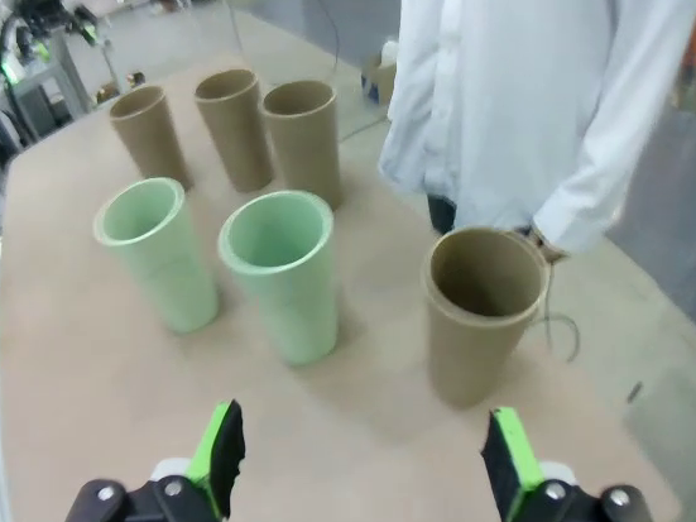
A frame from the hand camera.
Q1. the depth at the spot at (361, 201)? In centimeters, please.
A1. about 60.6 centimeters

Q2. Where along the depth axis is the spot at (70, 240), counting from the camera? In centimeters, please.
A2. about 62.8 centimeters

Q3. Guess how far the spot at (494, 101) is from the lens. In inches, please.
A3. about 20.7 inches

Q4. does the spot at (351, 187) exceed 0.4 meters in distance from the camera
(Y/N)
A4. Y

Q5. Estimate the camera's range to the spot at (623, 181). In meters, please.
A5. about 0.508 meters

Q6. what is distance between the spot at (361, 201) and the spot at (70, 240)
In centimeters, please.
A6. about 46.3 centimeters

